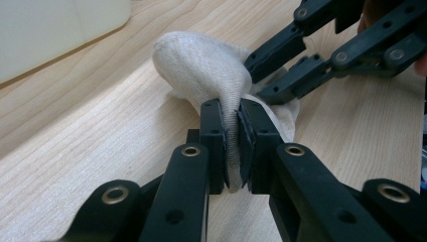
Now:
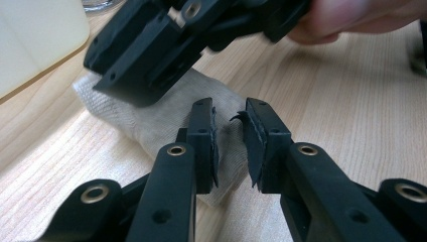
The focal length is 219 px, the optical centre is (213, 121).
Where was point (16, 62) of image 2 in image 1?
[70, 30]
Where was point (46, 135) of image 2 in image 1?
[87, 99]
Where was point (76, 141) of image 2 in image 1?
[112, 108]
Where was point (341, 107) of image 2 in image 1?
[345, 118]
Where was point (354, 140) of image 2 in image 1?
[353, 147]
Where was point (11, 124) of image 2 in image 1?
[57, 85]
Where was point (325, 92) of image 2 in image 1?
[333, 102]
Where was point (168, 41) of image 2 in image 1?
moved
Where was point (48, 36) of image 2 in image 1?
[99, 12]
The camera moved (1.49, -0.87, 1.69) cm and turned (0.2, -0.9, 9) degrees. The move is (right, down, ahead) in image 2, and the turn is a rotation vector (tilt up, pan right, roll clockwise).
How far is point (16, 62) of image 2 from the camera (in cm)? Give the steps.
In image 1: (70, 30)
Lens distortion: small
Without the rotation = (70, 30) rotated by (-0.2, 0.9, -9) degrees = (63, 55)
Shift in x = 63 - 16 = 47 px
Pixels from centre = 63 - 213 = -150 px
Depth = (focal length * move right - pixels from centre * move ahead) / shift = (219 * 1.49 - (-150) * 1.69) / 47 = (326.31 - (-253.5)) / 47 = 579.81 / 47 = 12.3 cm
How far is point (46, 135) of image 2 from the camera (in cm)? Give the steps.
In image 1: (87, 99)
Lens distortion: small
Without the rotation = (87, 99) rotated by (-0.2, 0.9, -9) degrees = (90, 119)
Shift in x = 90 - 46 = 44 px
Pixels from centre = 90 - 213 = -123 px
Depth = (focal length * move right - pixels from centre * move ahead) / shift = (219 * 1.49 - (-123) * 1.69) / 44 = (326.31 - (-207.87)) / 44 = 534.18 / 44 = 12.1 cm
